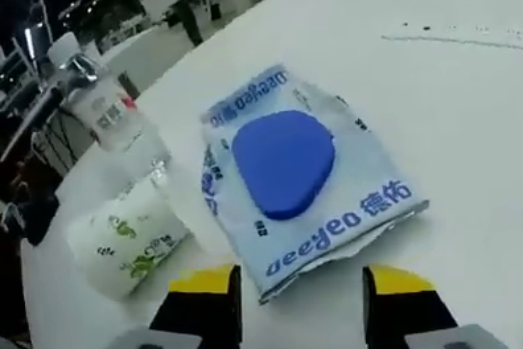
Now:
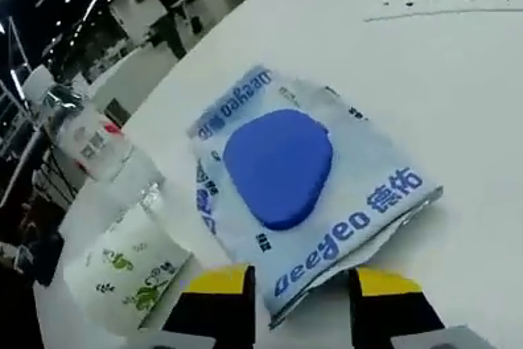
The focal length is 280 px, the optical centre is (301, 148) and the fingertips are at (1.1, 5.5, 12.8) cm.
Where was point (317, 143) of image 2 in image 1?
[322, 145]
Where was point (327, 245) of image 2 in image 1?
[320, 238]
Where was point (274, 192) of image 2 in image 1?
[276, 184]
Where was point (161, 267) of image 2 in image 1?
[161, 239]
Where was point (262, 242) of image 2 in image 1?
[259, 228]
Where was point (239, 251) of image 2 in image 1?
[237, 236]
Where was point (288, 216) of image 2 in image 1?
[287, 207]
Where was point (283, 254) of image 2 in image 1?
[278, 241]
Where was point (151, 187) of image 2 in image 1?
[157, 164]
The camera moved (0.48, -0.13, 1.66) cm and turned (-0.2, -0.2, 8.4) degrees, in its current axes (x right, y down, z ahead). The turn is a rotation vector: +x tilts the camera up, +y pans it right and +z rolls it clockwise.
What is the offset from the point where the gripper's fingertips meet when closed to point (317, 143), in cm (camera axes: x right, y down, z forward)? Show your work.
Match in image 1: (322, 145)
Lens distortion: small
Corrected for the turn = (322, 145) rotated by (0.2, 0.2, -8.4) degrees = (322, 141)
Parallax in x = 322 - 317 = 5 px, too small to triangulate
Depth ≈ 18.4 cm
Right of the camera = (x - centre x) × depth / focal length = (317 - 301) × 18.4 / 280 = 1.1 cm
Down from the camera = (y - centre y) × depth / focal length = (143 - 148) × 18.4 / 280 = -0.3 cm
Offset = (right, down, depth) - fingertips = (1.1, -0.3, 18.4) - (1.1, 5.5, 12.8) = (0.0, -5.8, 5.6) cm
Between the fingers? no
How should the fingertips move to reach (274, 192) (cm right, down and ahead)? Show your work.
Match in image 1: (276, 184)
Lens distortion: small
Corrected for the turn = (276, 184) rotated by (0.2, 0.2, -8.4) degrees = (282, 186)
Parallax in x = 282 - 274 = 8 px, too small to triangulate
Depth ≈ 17.5 cm
Right of the camera = (x - centre x) × depth / focal length = (274 - 301) × 17.5 / 280 = -1.7 cm
Down from the camera = (y - centre y) × depth / focal length = (192 - 148) × 17.5 / 280 = 2.8 cm
Offset = (right, down, depth) - fingertips = (-1.7, 2.8, 17.5) - (1.1, 5.5, 12.8) = (-2.8, -2.7, 4.7) cm
Between the fingers? no
